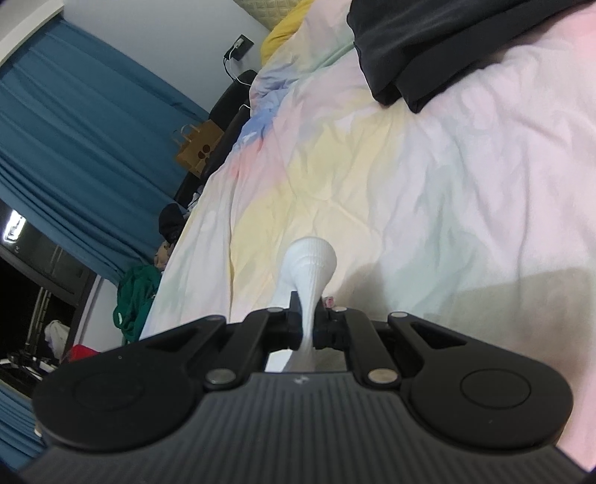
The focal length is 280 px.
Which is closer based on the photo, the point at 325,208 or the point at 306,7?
the point at 325,208

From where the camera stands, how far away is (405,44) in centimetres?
23.3

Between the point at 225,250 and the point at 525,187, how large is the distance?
1.406 ft

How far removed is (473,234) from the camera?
0.525ft

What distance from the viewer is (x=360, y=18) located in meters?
0.34

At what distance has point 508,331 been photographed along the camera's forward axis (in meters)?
0.12

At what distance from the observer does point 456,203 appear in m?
0.18

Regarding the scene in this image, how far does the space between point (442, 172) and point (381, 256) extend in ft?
0.28

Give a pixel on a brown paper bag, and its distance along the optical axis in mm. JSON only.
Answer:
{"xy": [195, 152], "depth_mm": 1579}

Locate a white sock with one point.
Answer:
(311, 268)

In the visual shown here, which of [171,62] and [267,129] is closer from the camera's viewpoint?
[267,129]

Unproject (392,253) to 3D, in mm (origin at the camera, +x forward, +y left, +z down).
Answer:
(209, -70, 15)

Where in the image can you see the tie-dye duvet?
(372,167)

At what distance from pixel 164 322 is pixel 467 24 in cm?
68.2

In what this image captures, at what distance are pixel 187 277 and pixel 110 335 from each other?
141.5cm

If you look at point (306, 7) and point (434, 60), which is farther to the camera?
point (306, 7)

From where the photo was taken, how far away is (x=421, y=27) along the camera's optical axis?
221 millimetres

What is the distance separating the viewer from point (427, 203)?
20.4 centimetres

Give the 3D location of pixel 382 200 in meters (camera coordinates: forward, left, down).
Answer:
(0.243, -0.072, -0.030)

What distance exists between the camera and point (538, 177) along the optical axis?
132 mm

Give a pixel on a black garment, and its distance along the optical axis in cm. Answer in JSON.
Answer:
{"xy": [428, 48], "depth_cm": 22.4}
